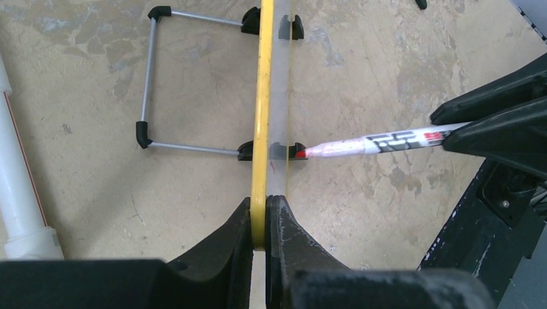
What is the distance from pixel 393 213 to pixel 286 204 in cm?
28.7

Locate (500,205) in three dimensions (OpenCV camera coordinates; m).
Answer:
(0.300, 0.068, 0.415)

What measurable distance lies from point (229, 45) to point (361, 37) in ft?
0.58

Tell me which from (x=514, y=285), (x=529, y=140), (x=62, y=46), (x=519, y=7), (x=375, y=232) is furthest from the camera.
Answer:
(x=519, y=7)

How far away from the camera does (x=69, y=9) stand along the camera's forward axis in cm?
32.2

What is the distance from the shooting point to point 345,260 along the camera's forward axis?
13.83 inches

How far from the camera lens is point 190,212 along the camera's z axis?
31.7 cm

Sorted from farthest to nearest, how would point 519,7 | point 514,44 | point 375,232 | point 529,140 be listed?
point 519,7 > point 514,44 > point 375,232 > point 529,140

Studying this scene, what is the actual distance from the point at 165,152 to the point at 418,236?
0.30 m

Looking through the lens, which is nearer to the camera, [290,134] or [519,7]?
[290,134]

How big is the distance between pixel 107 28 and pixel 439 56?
425 mm

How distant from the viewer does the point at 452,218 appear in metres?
0.40

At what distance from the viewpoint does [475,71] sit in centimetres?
46.5

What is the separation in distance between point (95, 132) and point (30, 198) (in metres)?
0.08

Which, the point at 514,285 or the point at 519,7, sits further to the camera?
the point at 519,7

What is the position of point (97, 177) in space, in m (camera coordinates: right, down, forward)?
(-0.162, 0.021, 0.301)

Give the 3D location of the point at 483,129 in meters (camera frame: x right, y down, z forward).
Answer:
(0.099, -0.012, 0.147)

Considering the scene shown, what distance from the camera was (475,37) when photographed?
48.1 centimetres

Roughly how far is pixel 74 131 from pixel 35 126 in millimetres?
32

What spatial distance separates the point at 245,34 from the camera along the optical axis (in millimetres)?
371

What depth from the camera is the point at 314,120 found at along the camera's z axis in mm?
375

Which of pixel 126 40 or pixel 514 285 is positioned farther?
pixel 514 285

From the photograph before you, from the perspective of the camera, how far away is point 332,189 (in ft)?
1.19
